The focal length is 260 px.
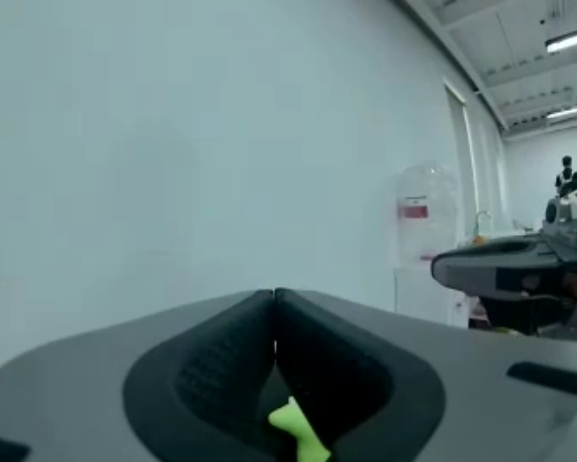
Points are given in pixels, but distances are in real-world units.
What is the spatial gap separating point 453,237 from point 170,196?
1.308m

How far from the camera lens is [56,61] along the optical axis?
421mm

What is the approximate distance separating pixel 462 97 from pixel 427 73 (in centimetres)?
119.1

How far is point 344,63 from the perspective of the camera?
44.85 inches

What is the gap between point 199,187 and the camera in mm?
701

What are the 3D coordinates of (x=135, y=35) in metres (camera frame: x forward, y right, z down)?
(0.536, -0.439, -0.530)

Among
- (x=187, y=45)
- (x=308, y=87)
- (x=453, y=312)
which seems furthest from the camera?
(x=453, y=312)

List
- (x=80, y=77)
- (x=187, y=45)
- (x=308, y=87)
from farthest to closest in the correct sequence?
(x=308, y=87) → (x=187, y=45) → (x=80, y=77)

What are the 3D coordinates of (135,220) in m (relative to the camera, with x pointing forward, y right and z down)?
(0.599, -0.376, -0.012)

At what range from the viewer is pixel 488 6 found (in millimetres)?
1526

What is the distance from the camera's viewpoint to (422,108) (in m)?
1.756

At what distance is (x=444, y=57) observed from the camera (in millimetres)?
2429

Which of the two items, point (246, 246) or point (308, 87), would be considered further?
point (308, 87)

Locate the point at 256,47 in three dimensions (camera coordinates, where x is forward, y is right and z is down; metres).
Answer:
(0.800, -0.115, -0.664)

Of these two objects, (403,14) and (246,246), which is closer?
(246,246)

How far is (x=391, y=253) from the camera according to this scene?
1.348 metres

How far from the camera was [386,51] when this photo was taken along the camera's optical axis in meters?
1.452

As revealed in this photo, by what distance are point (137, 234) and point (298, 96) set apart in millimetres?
758

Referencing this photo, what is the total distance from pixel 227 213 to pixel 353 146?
710 millimetres

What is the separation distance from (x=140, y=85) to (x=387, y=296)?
1380mm

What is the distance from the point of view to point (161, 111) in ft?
2.017

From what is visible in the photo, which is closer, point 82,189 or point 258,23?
point 82,189

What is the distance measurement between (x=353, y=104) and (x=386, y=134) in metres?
0.307
